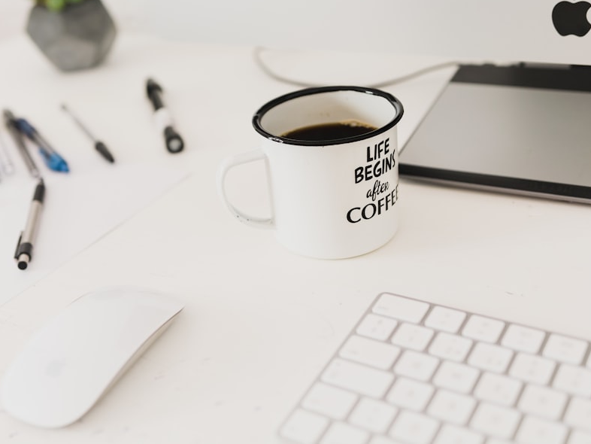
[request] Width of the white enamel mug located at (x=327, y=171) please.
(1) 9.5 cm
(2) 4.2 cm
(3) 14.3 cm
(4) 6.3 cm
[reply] 1
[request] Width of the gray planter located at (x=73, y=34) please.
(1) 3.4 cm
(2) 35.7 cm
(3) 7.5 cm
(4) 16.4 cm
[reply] 3
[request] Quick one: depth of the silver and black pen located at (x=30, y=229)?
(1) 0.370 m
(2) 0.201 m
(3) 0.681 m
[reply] 3
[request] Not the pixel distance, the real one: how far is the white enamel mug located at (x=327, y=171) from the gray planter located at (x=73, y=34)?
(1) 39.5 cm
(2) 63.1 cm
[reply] 1
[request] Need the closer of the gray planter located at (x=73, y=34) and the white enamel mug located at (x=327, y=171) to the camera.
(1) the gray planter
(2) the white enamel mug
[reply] 2
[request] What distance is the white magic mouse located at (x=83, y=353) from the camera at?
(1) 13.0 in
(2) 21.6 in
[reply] 2
